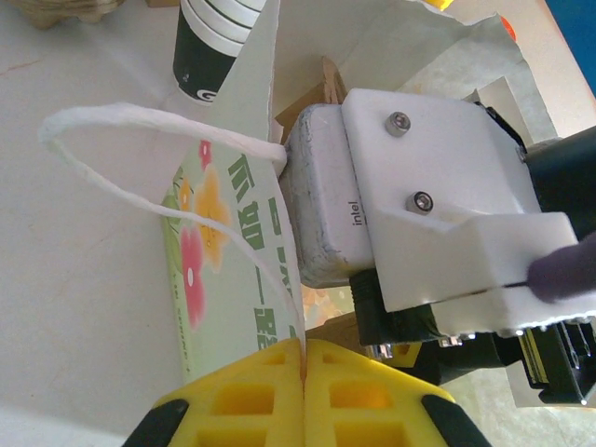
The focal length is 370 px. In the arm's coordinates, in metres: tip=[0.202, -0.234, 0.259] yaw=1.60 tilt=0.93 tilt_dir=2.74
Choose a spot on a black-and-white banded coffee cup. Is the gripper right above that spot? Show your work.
Black-and-white banded coffee cup: at (212, 45)
Where the gripper would land: (157, 361)
Offset right in the image ~ -0.003 m
Offset up in the image ~ 0.235 m
Image right, in the arm's axes = (cos(yaw), sin(yaw)) = (cos(1.60), sin(1.60)) = (-0.029, 1.000)
Image up, in the arm's axes = (-sin(yaw), cos(yaw)) = (-1.000, -0.029)
Move = offset right * image right + offset up * image up = -0.003 * (-0.029, 1.000) + 0.235 * (-1.000, -0.029) = (-0.235, -0.010) m
New position = tip + move = (0.202, -0.234) + (-0.235, -0.010) = (-0.033, -0.244) m
Distance to move = sqrt((-0.235)**2 + (-0.010)**2) = 0.235 m
Lined up (within 0.02 m)? 0.235 >= 0.02, so no
